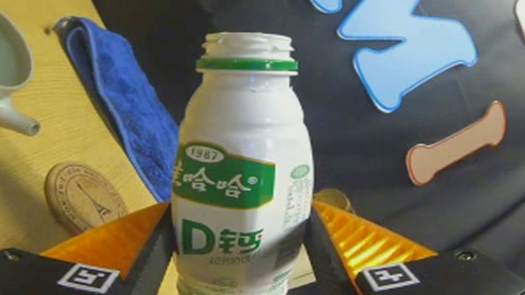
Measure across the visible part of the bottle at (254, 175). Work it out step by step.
True size ~ 5.6 cm
Edge pixels: (173, 169), (313, 180)
Size in pixels = sqrt((313 - 173)**2 + (180 - 169)**2) = 140 px
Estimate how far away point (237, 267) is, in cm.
10.9
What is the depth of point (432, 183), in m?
0.537
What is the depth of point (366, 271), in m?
0.070
